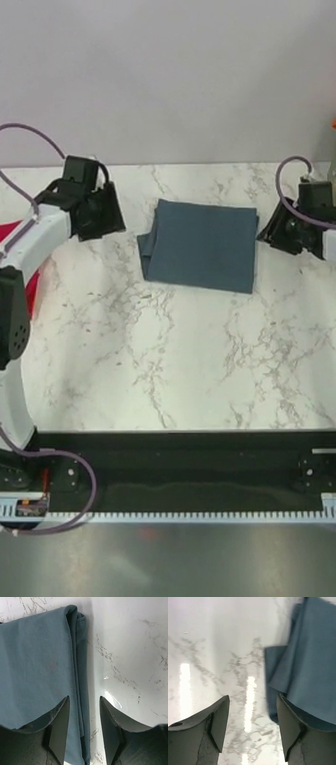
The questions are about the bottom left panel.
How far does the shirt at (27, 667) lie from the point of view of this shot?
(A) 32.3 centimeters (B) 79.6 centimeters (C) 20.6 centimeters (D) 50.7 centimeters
C

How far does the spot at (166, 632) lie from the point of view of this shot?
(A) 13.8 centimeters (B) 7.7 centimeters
A

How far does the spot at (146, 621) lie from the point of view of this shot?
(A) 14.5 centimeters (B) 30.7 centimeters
A

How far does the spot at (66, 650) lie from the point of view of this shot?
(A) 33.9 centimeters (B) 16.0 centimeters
B

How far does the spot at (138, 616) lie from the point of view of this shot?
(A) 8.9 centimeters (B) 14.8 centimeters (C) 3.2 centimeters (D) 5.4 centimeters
B

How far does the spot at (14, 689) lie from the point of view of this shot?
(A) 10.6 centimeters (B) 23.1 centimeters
B

